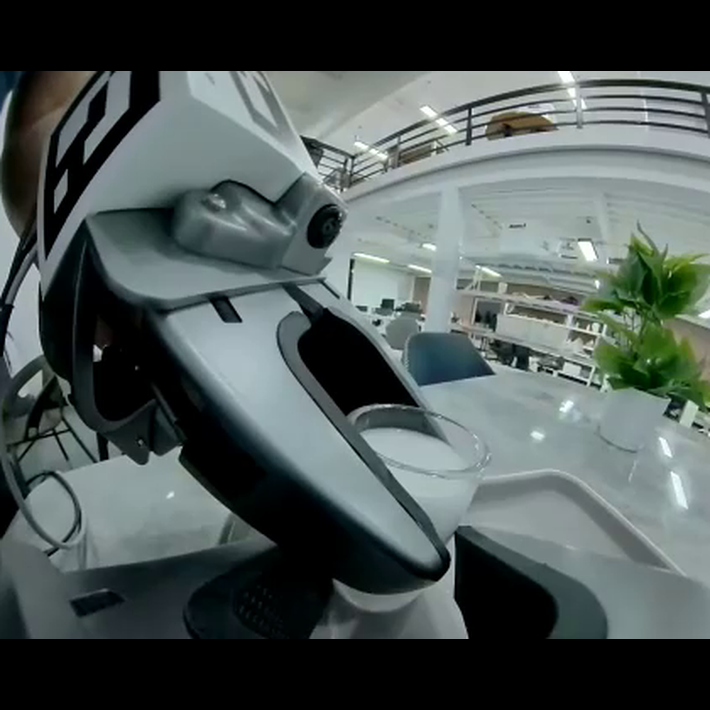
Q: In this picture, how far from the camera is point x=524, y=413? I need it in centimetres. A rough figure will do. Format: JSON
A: {"estimate_cm": 37}
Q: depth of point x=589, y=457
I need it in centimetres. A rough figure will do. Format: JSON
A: {"estimate_cm": 23}
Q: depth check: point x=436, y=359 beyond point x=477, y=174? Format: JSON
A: {"estimate": false}
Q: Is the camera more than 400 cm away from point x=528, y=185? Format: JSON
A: {"estimate": false}
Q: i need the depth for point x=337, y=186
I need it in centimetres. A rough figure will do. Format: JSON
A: {"estimate_cm": 464}
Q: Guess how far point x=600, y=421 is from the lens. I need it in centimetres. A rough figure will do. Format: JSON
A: {"estimate_cm": 30}
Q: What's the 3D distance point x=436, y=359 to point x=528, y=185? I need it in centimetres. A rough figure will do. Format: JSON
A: {"estimate_cm": 273}
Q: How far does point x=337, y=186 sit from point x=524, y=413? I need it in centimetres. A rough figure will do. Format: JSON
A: {"estimate_cm": 546}
